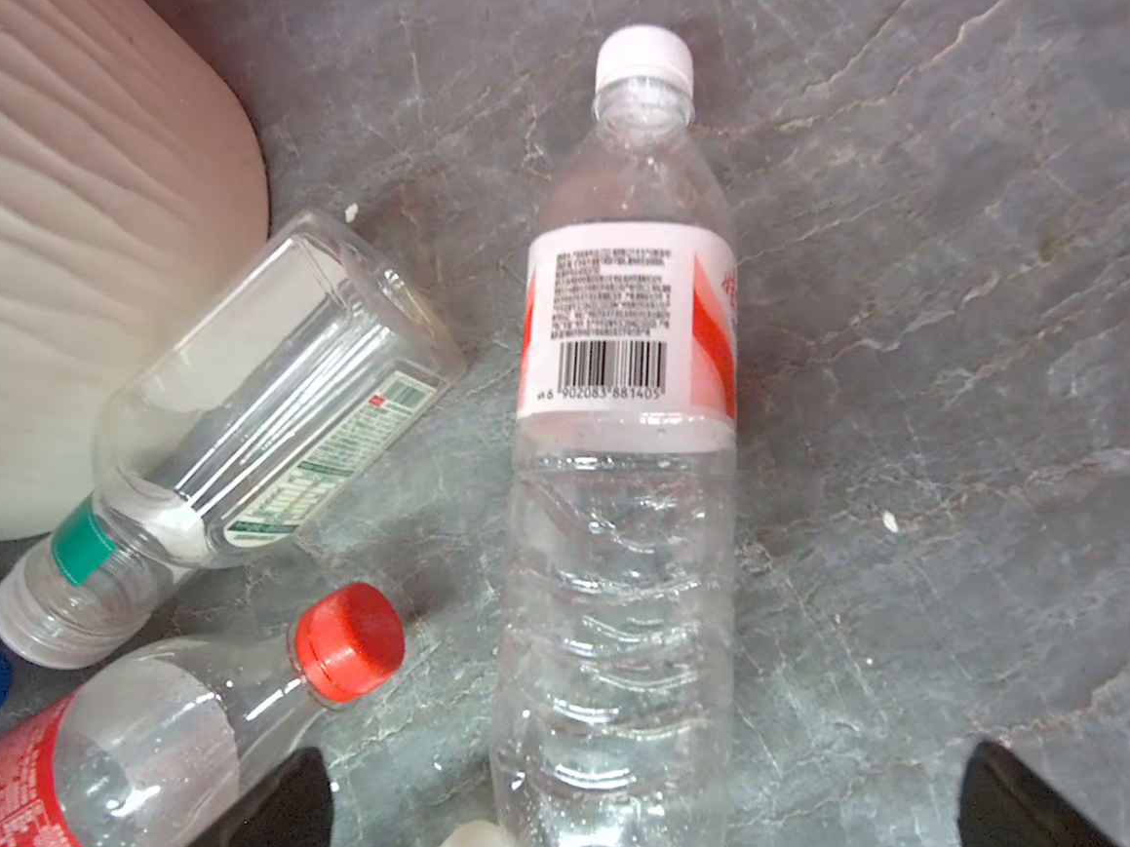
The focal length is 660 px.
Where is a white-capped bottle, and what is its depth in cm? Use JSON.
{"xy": [612, 712], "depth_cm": 16.1}
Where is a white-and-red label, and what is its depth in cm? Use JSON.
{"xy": [632, 290], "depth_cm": 17.2}
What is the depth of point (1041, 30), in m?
0.23
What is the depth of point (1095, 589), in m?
0.19
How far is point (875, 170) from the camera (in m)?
0.23
